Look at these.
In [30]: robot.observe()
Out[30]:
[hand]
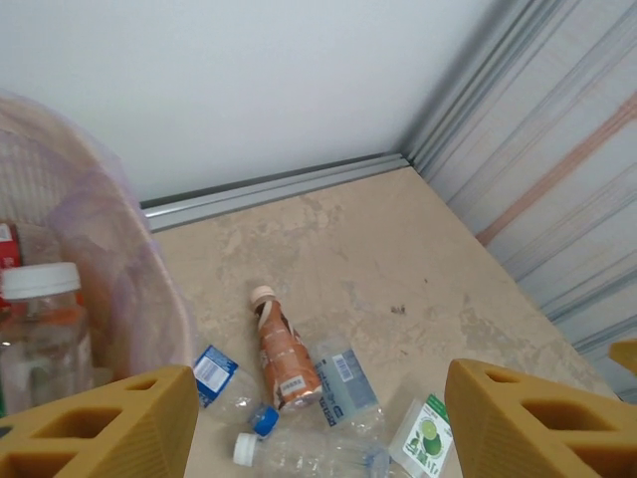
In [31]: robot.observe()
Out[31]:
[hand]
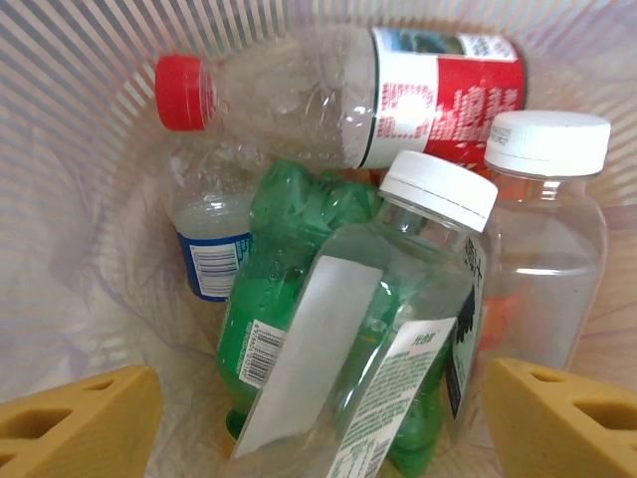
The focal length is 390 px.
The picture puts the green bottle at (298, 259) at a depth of 17 cm.
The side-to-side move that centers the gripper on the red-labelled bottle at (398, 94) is 3 cm to the right.
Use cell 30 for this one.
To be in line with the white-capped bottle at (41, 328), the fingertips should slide 17 cm to the left.
